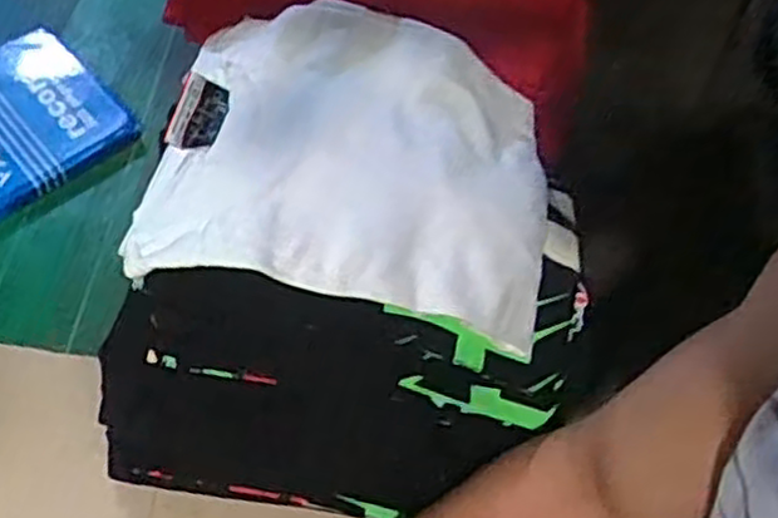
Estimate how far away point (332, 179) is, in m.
0.536
